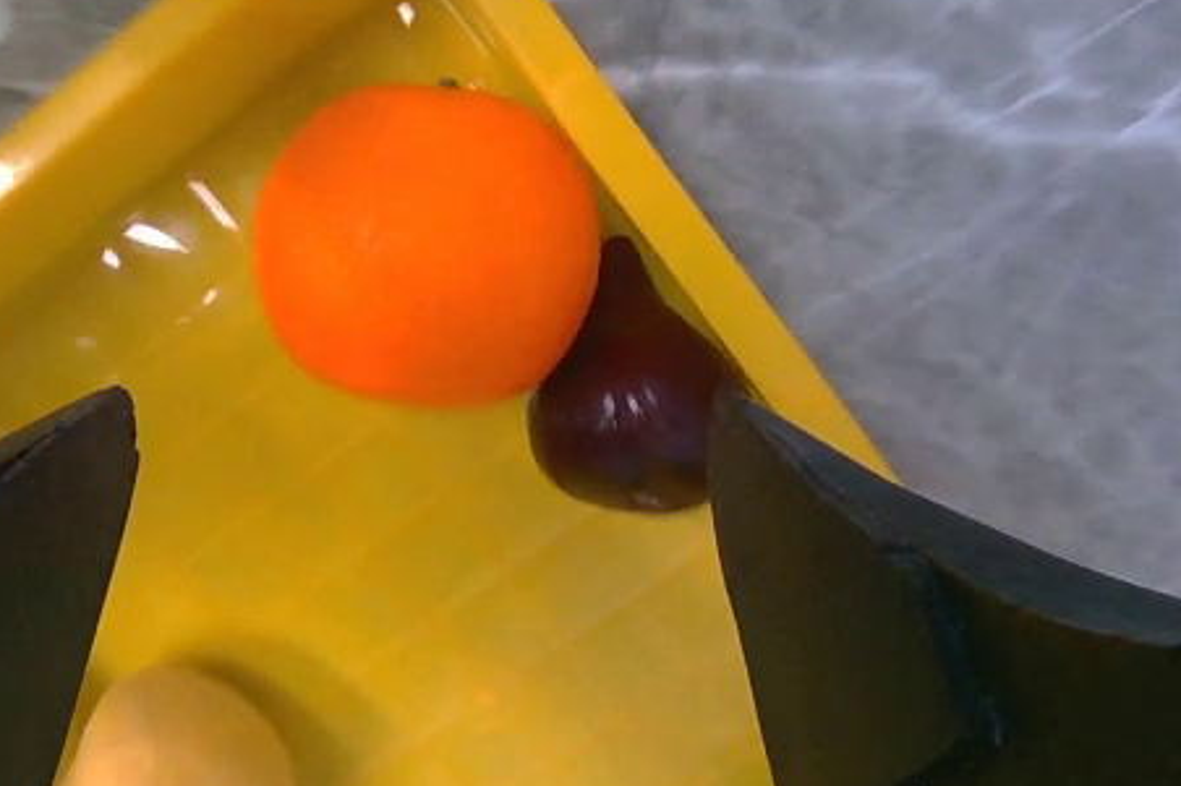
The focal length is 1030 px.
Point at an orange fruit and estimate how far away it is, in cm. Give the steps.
Location: (427, 215)
Opposite edges: (254, 244), (599, 244)
Apparent size = 599 - 254 = 345 px
Real size ≈ 7.3 cm
Distance = focal length × real size / apparent size = 1030 × 7.3 / 345 = 21.8 cm
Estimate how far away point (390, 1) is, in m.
0.259
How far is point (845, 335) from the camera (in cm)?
26.7
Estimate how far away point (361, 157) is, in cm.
20.6
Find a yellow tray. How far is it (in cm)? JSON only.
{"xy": [492, 661], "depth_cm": 28.9}
